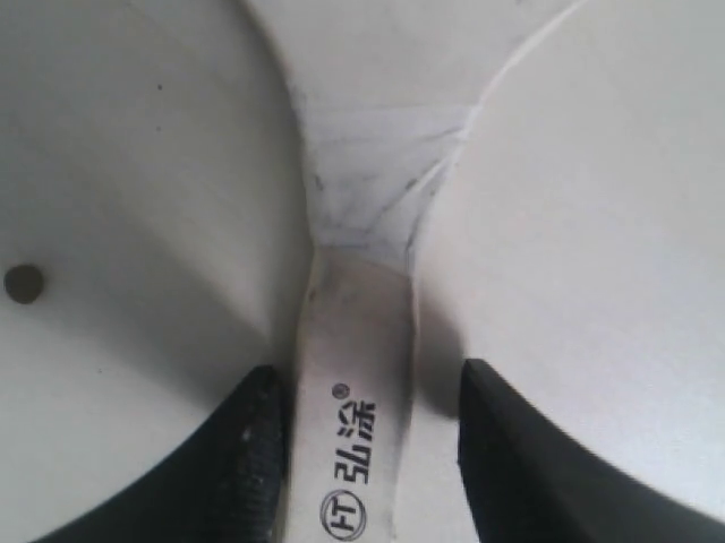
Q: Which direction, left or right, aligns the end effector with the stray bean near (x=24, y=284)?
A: left
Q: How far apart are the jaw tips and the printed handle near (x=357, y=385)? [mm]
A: 10
